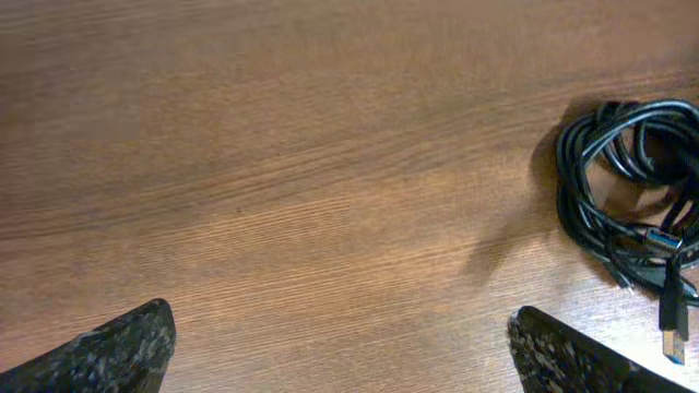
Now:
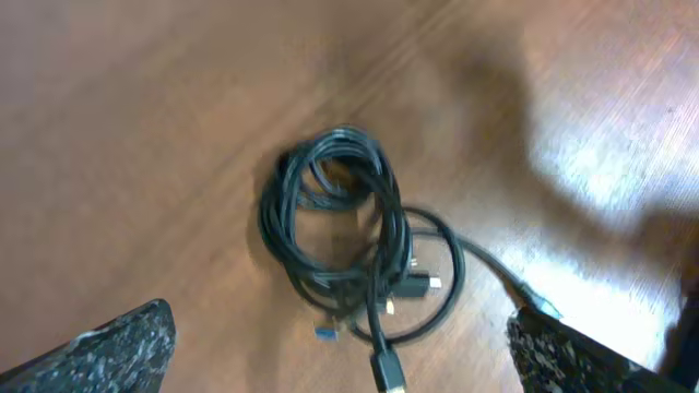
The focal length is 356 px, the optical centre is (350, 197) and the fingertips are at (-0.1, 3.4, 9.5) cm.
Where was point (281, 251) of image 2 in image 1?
[569, 173]
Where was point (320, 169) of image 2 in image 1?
[645, 133]
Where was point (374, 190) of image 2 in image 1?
[689, 176]
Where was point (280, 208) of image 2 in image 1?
[589, 141]
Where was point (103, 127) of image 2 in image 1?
out of view
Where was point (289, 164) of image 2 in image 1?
[623, 110]
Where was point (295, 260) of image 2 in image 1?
[579, 188]
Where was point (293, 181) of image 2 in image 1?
[614, 127]
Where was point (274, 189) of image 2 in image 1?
[592, 123]
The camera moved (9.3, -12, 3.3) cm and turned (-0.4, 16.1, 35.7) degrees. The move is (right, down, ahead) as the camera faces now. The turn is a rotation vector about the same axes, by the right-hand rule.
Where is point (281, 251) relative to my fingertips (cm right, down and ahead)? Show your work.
In image 1: (569, 173)
Lens distortion: small
With the camera's turn undone = (569, 173) rotated by (0.4, -16.1, -35.7) degrees = (406, 91)
Shift in y = 91 - 251 = -160 px
Pixels from centre = 91 - 197 = -106 px
Depth = (focal length · move down - pixels from centre · move ahead) / shift = (356 · (-12) - (-106) · 3.3) / (-160) = (-4272 - (-349.8)) / (-160) = -3922.2 / (-160) = 24.5 cm
Right of the camera = (x - centre x) · depth / focal length = (281 - 350) · 24.5 / 356 = -4.7 cm
Down from the camera = (y - centre y) · depth / focal length = (251 - 197) · 24.5 / 356 = 3.7 cm
Offset = (right, down, depth) - fingertips = (-4.7, 3.7, 24.5) - (-0.1, 3.4, 9.5) = (-4.6, 0.3, 15.0) cm
Would closing now pinch that exact spot? no
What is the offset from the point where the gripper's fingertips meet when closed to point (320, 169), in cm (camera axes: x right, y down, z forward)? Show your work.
In image 1: (645, 133)
Lens distortion: small
With the camera's turn undone = (645, 133) rotated by (0.4, -16.1, -35.7) degrees = (435, 29)
Shift in y = 29 - 169 = -140 px
Pixels from centre = 29 - 197 = -168 px
Depth = (focal length · move down - pixels from centre · move ahead) / shift = (356 · (-12) - (-168) · 3.3) / (-140) = (-4272 - (-554.4)) / (-140) = -3717.6 / (-140) = 26.6 cm
Right of the camera = (x - centre x) · depth / focal length = (320 - 350) · 26.6 / 356 = -2.2 cm
Down from the camera = (y - centre y) · depth / focal length = (169 - 197) · 26.6 / 356 = -2.1 cm
Offset = (right, down, depth) - fingertips = (-2.2, -2.1, 26.6) - (-0.1, 3.4, 9.5) = (-2.1, -5.5, 17.1) cm
Would closing now pinch that exact spot? no
